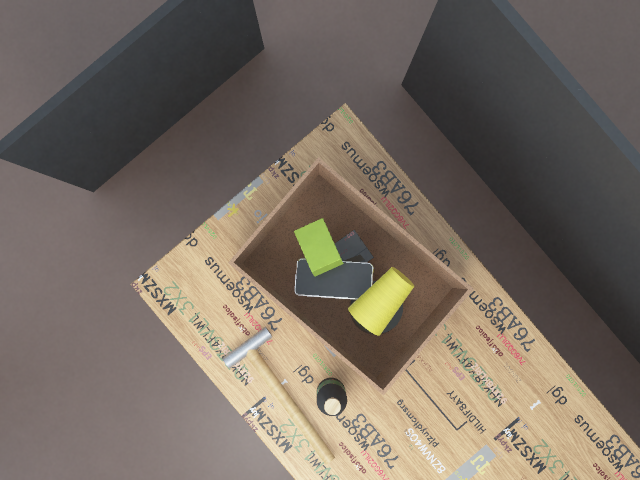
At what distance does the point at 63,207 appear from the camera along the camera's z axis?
105.92 inches

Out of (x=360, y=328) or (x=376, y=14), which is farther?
(x=376, y=14)

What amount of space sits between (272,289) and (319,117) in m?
0.79

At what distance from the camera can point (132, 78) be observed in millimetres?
2076

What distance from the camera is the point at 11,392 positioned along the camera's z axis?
2673 mm

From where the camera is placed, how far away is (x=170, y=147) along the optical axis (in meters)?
2.70

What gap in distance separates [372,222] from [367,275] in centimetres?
18.9

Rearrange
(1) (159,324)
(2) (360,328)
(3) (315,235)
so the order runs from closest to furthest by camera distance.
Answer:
(3) (315,235)
(2) (360,328)
(1) (159,324)

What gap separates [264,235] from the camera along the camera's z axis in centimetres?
201.9

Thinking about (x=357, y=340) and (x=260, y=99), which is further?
(x=260, y=99)

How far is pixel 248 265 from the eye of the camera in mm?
2065

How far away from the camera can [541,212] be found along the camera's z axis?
2.38 m

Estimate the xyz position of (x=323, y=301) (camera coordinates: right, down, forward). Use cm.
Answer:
(0.7, 12.8, 206.3)

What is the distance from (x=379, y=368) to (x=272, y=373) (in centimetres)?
22.2

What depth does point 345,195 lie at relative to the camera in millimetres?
2045

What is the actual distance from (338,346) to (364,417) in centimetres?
16.3

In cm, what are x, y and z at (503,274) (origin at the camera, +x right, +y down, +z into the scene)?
(49.7, 9.3, 268.6)
